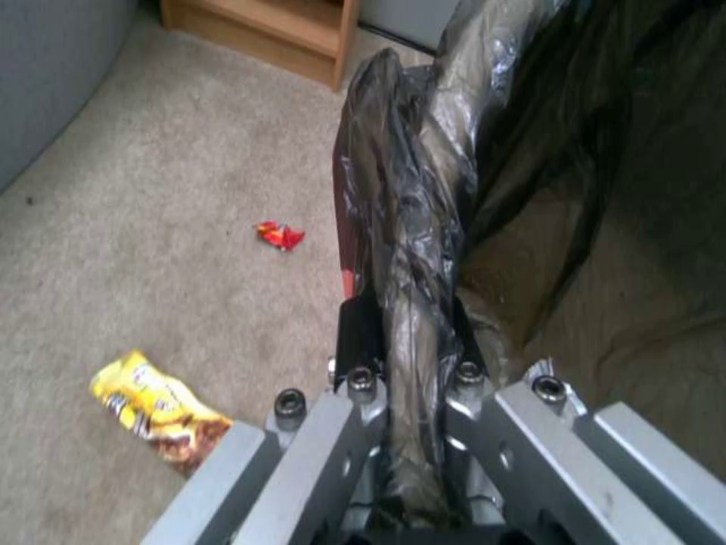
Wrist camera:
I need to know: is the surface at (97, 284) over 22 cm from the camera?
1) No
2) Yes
2
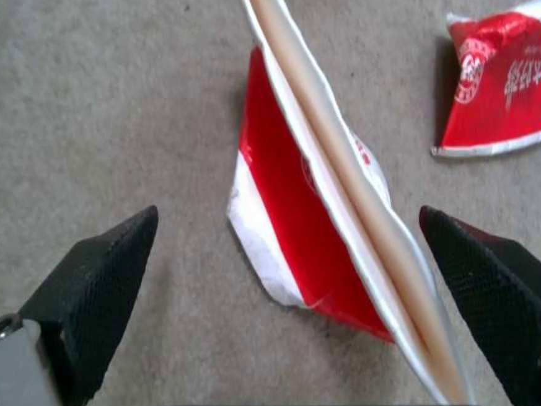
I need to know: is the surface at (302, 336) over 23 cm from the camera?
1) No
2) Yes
1
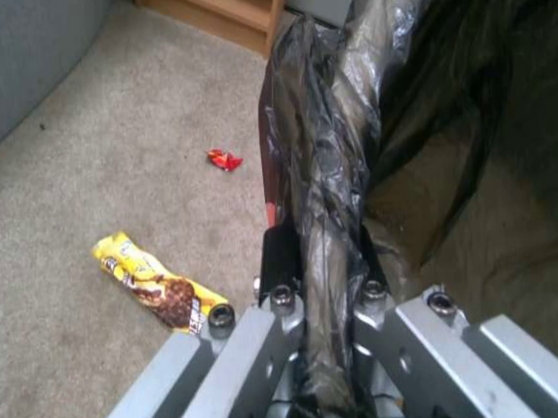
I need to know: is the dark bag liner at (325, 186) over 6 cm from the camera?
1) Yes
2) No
1
